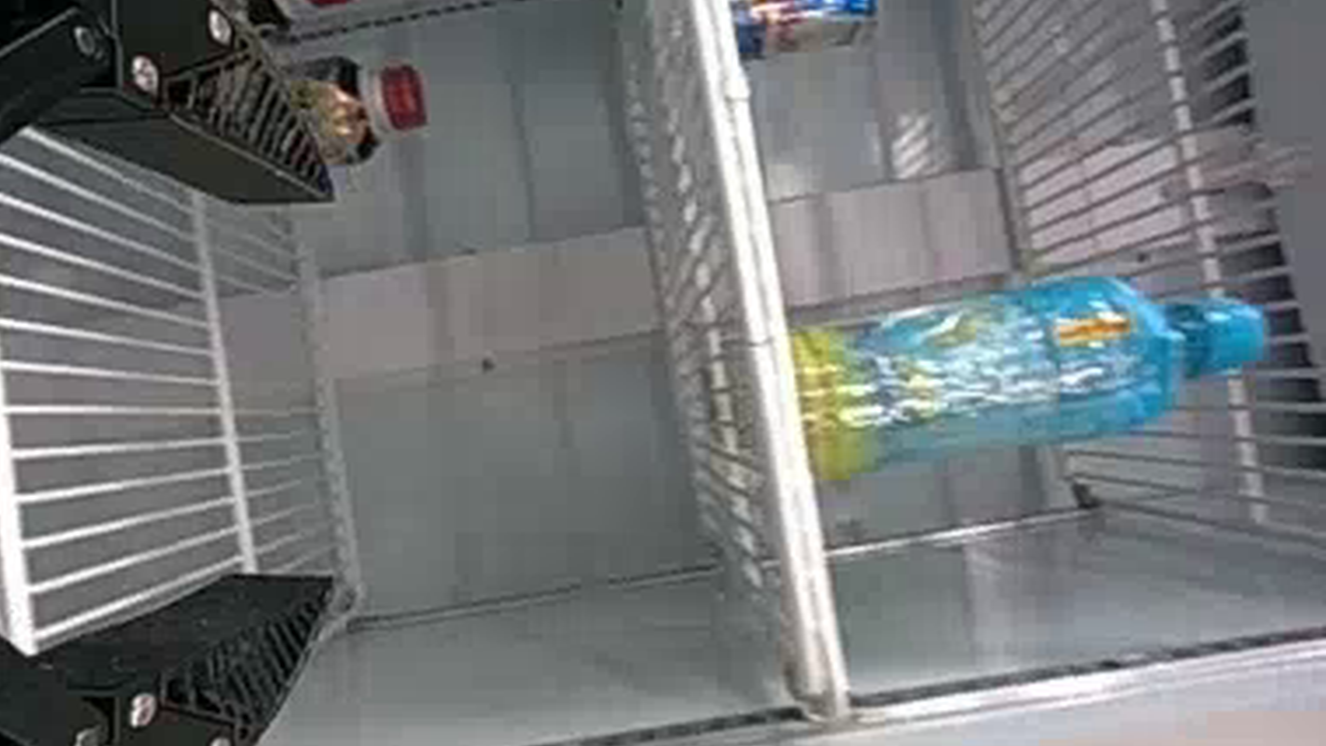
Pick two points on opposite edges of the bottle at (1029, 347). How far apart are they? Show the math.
Physical size ≈ 6.3 cm
Endpoints: (1020, 291), (1045, 443)
Size in pixels = sqrt((1045 - 1020)^2 + (443 - 291)^2) = 154 px
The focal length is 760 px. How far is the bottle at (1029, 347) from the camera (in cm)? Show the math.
Depth = focal length * physical size / size in pixels = 760 * 6.3 / 154 = 31.1 cm
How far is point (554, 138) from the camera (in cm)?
62.7
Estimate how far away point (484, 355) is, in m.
0.60
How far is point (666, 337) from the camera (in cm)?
61.0
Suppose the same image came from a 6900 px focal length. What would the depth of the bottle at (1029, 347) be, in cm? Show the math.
Depth = focal length * physical size / size in pixels = 6900 * 6.3 / 154 = 282.3 cm
